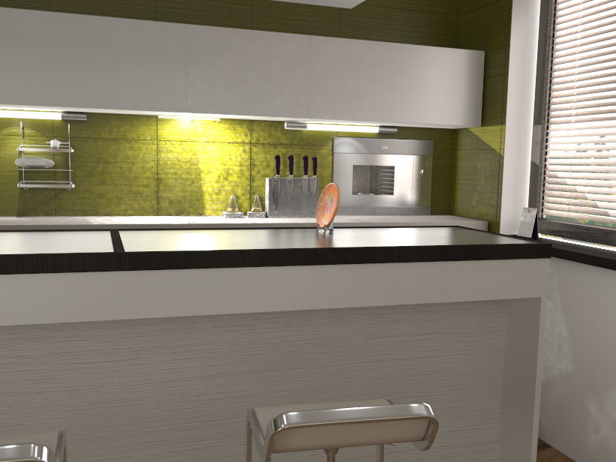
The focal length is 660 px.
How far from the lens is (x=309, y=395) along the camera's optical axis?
2.35 m

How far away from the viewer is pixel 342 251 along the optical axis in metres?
2.10

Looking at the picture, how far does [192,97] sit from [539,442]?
249cm

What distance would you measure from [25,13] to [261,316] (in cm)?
191

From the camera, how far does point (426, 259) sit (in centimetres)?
220

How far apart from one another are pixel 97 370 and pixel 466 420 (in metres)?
1.39

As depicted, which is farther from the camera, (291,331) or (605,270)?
(605,270)

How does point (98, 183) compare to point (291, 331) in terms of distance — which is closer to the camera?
point (291, 331)

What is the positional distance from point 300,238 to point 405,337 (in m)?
0.54

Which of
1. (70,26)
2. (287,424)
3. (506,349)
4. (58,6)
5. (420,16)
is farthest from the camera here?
(420,16)

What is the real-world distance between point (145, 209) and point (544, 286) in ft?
7.27

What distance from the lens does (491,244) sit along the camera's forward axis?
228 centimetres

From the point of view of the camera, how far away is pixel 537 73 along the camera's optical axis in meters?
3.65

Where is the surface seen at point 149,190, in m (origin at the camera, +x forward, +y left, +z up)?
(3.69, 0.87, 0.22)

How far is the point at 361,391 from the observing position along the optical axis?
94.9 inches

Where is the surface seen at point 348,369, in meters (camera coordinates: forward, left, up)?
(2.38, -0.14, -0.50)

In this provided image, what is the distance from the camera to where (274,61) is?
348 cm

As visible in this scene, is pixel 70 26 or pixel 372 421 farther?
pixel 70 26

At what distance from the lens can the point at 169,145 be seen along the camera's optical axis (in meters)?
3.69

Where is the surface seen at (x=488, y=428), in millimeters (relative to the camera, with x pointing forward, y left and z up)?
(2595, -715, -783)

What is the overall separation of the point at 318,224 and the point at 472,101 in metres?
1.68

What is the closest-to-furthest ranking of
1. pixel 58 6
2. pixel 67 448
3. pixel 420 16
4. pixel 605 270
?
pixel 67 448, pixel 605 270, pixel 58 6, pixel 420 16

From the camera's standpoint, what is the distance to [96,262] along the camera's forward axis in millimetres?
1886
